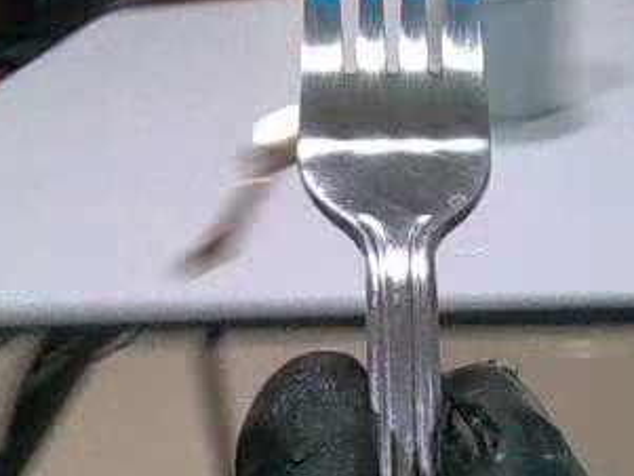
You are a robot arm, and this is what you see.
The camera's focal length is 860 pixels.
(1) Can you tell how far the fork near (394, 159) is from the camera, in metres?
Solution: That's 0.119 m.
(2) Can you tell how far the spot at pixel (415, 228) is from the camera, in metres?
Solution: That's 0.111 m.
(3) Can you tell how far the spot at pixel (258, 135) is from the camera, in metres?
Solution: That's 0.575 m.
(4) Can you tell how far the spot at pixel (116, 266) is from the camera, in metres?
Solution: That's 0.439 m.
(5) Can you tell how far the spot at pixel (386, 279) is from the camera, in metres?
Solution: That's 0.105 m.
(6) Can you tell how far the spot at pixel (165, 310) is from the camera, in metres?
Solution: That's 0.395 m.
